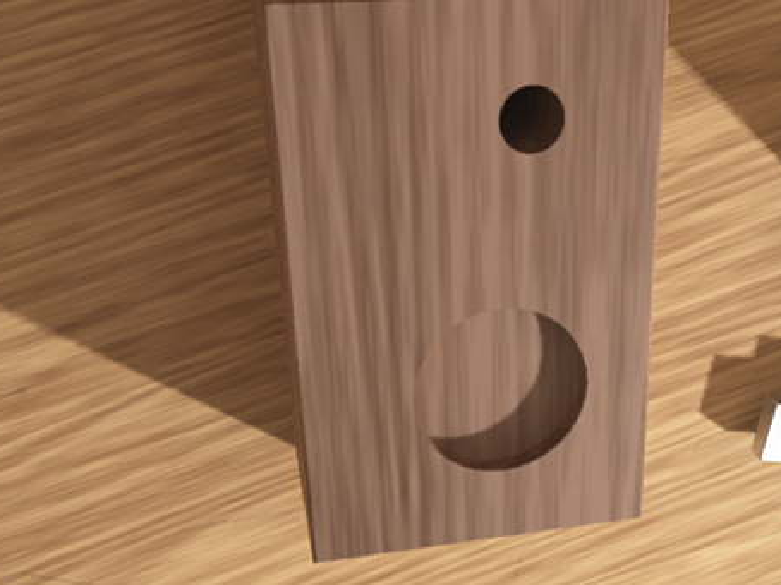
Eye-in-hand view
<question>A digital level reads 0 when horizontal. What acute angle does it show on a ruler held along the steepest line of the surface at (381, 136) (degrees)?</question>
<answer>Approximately 0 deg.</answer>
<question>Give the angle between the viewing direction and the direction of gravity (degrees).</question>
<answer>Approximately 21 deg.</answer>
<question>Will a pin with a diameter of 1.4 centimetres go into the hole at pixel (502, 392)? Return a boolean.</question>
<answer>True</answer>
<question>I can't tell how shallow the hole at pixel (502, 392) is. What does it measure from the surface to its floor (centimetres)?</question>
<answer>Approximately 0.4 centimetres.</answer>
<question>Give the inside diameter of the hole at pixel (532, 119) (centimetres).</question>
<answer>Approximately 0.9 centimetres.</answer>
